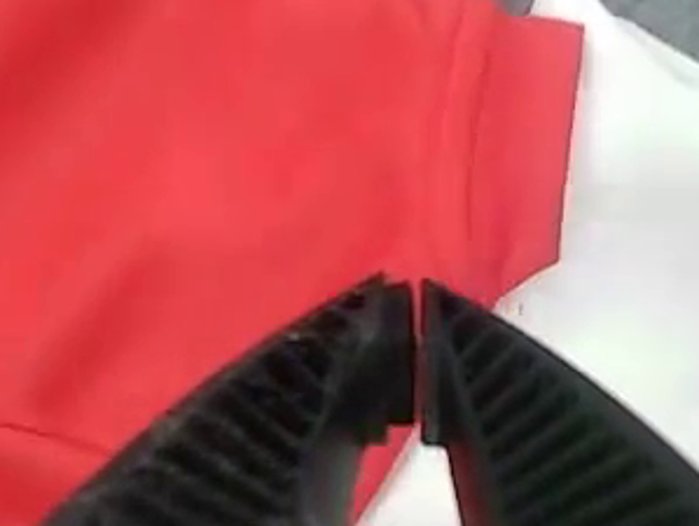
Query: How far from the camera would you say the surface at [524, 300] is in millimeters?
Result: 223 mm
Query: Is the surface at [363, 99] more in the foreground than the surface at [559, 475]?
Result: No
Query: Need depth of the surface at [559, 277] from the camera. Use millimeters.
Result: 224 mm
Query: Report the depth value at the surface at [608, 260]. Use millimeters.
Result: 225 mm
